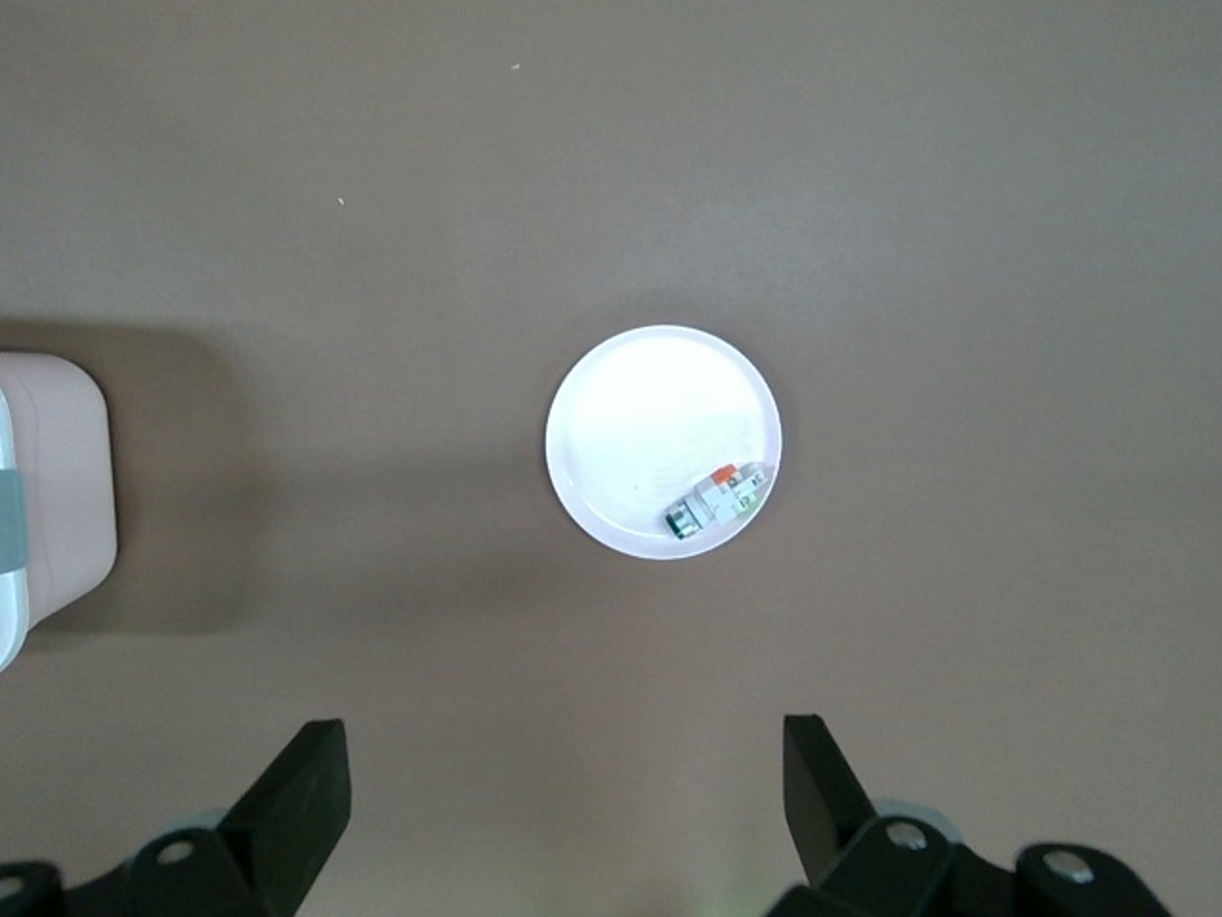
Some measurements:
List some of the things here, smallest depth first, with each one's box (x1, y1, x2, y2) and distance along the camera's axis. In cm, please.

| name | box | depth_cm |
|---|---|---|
| white plastic container | [0, 353, 116, 671] | 52.2 |
| white round plate | [546, 325, 783, 560] | 58.7 |

